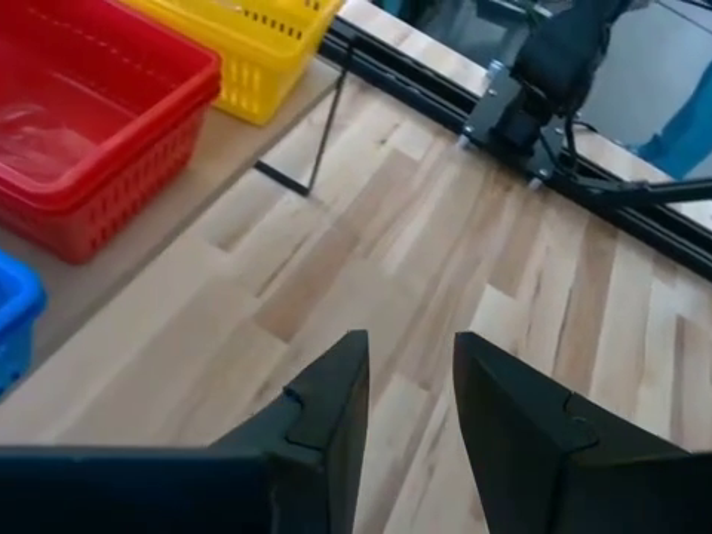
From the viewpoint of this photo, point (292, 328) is 41.7 cm away.
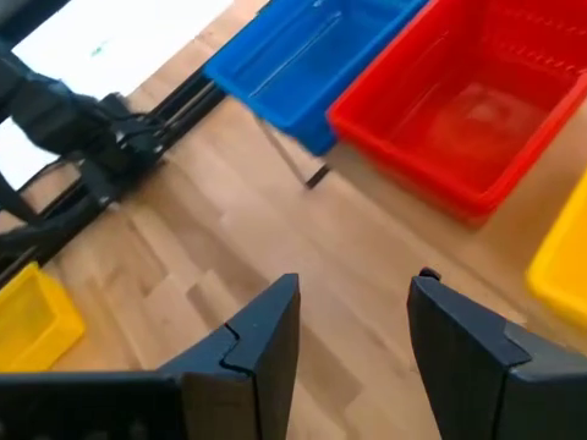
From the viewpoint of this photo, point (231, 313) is 45.4 cm away.
